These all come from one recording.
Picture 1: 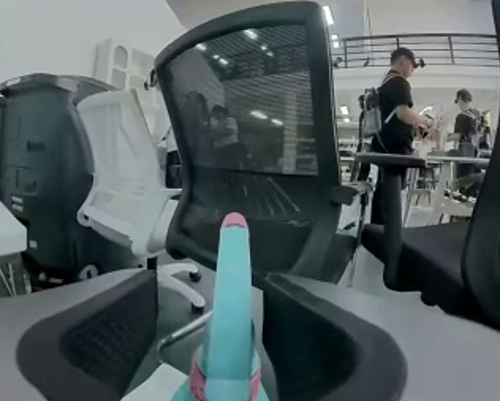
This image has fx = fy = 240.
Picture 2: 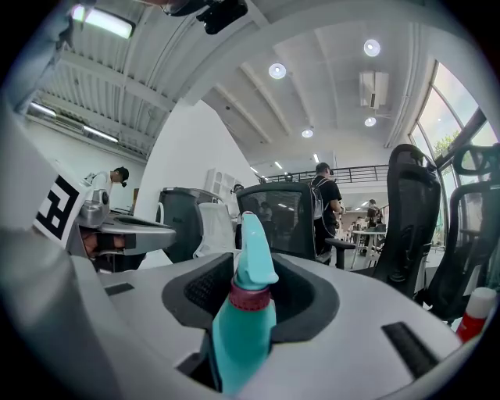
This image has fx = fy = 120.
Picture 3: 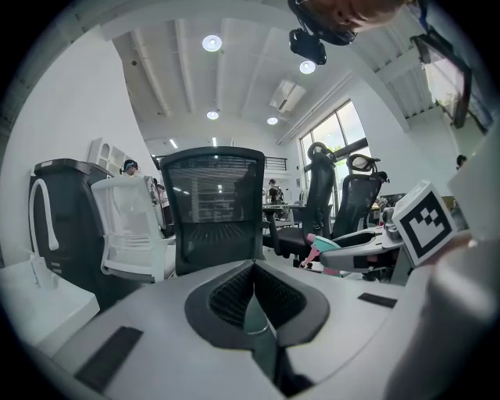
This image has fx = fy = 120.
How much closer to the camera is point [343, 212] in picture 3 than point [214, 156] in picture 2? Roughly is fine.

83 in

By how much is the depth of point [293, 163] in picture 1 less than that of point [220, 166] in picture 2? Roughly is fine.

101 in

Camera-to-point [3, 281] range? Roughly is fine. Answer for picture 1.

about 19 in

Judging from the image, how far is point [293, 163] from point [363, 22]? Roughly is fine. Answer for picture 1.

about 224 in

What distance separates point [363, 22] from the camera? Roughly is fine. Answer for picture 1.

about 164 in

